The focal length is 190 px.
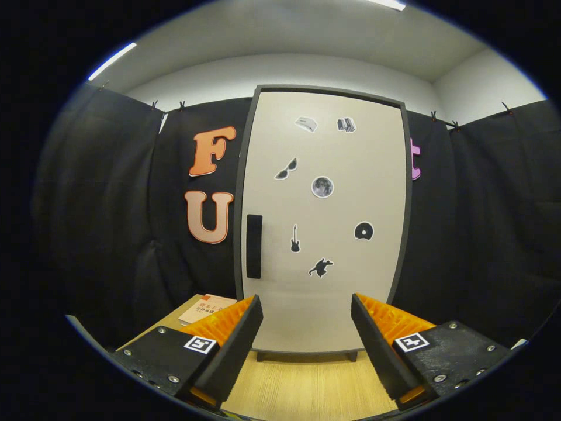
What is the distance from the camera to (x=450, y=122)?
84.8 cm

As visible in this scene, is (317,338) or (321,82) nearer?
(317,338)

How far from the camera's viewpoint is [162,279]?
3.154 ft

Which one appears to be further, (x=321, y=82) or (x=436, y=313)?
(x=321, y=82)

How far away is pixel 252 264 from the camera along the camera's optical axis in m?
0.355

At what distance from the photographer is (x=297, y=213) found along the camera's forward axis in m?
0.359

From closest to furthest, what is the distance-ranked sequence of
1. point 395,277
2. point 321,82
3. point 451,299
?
point 395,277 → point 451,299 → point 321,82

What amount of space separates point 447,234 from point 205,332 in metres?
1.222

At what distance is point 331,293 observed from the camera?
13.92 inches

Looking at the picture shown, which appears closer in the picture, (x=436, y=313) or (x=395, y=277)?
(x=395, y=277)

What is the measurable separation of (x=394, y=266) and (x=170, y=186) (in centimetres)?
116.6

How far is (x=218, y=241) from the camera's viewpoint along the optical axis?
0.943 metres

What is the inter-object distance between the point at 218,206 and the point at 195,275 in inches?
18.59

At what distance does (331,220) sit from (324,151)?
0.516ft

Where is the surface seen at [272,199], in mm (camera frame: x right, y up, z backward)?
(-15, 25, -364)

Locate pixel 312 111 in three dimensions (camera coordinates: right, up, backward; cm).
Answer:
(6.1, 24.6, -36.1)

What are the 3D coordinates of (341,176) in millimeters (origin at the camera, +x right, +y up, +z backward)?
(117, 76, -353)

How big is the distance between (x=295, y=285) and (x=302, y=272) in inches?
1.43

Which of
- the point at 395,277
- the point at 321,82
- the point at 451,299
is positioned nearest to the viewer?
the point at 395,277

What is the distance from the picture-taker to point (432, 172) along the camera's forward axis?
2.731ft

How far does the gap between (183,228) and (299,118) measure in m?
0.915

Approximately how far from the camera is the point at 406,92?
0.929 m

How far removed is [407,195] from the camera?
0.339 m
